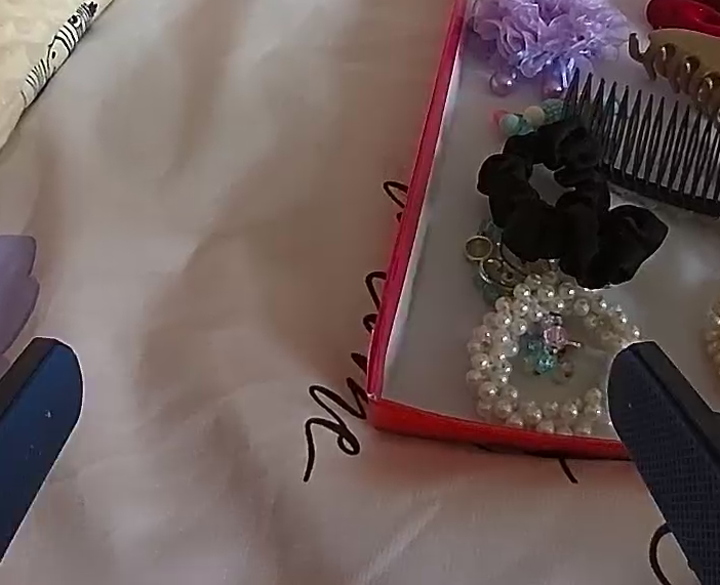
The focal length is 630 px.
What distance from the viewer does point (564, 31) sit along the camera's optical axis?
26.0cm

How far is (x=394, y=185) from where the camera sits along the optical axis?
0.848 ft

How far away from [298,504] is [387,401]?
0.143ft

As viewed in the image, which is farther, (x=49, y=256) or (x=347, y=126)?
(x=347, y=126)

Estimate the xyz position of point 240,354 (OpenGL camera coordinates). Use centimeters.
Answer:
(-4.1, -2.2, -21.6)

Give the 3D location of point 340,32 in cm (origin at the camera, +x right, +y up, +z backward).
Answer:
(-1.0, 13.5, -31.1)

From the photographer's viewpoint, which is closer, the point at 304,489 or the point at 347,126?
the point at 304,489

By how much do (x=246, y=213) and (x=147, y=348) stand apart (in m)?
0.073

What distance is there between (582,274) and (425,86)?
0.142 meters

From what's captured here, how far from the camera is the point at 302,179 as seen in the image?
0.265 metres

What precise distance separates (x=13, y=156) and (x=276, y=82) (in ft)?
0.468

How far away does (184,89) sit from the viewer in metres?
0.300

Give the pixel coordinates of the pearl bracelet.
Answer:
[545,353]

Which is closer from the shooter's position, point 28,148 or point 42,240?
point 42,240

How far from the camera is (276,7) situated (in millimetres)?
320

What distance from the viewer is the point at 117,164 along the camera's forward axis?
0.912 ft

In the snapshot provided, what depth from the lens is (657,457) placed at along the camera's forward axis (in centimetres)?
9.5

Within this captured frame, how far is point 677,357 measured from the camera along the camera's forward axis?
0.203 metres
